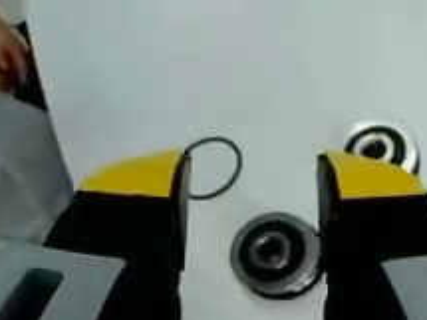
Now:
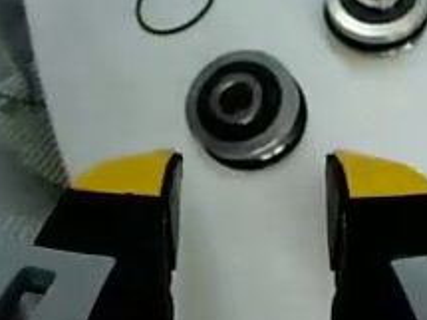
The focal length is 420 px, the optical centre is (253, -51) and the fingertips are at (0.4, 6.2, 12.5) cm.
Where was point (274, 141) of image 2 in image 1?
[303, 277]
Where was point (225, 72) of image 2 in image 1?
[259, 230]
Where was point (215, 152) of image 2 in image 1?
[257, 289]
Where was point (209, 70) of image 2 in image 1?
[246, 229]
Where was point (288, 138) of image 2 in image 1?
[314, 273]
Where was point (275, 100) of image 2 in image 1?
[301, 248]
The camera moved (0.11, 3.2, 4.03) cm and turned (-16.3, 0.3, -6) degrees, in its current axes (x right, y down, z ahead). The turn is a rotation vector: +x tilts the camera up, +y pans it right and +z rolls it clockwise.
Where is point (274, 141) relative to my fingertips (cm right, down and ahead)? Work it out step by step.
Match in image 1: (303, 277)
Lens distortion: too large to triangulate
Depth by eye ~ 12.9 cm
Right of the camera ~ 0.7 cm
Down from the camera ~ 6.4 cm
Offset = (right, down, depth) - fingertips = (0.7, 6.4, 12.9) - (0.4, 6.2, 12.5) = (0.3, 0.2, 0.4) cm
Would closing now pinch that exact spot? yes
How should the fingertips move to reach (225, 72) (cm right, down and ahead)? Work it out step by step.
Match in image 1: (259, 230)
Lens distortion: too large to triangulate
Depth by eye ~ 14.9 cm
Right of the camera = (x - centre x) * depth / focal length = (225 - 253) * 14.9 / 420 = -1.0 cm
Down from the camera = (y - centre y) * depth / focal length = (72 - (-51)) * 14.9 / 420 = 4.4 cm
Offset = (right, down, depth) - fingertips = (-1.0, 4.4, 14.9) - (0.4, 6.2, 12.5) = (-1.4, -1.8, 2.4) cm
Would closing now pinch that exact spot? no
